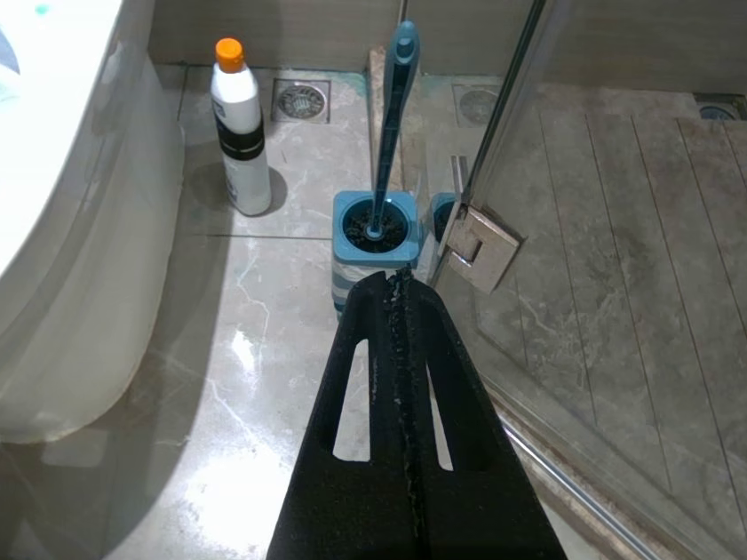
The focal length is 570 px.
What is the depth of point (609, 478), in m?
0.644
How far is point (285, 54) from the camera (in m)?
0.952
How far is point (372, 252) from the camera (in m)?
0.650
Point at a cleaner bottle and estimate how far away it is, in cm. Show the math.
Location: (232, 81)
Opposite edges: (218, 130), (262, 123)
Size in pixels = √((262 - 218)² + (130 - 123)²) = 45 px
True size ≈ 5.4 cm
Depth = focal length × true size / size in pixels = 570 × 5.4 / 45 = 68.4 cm
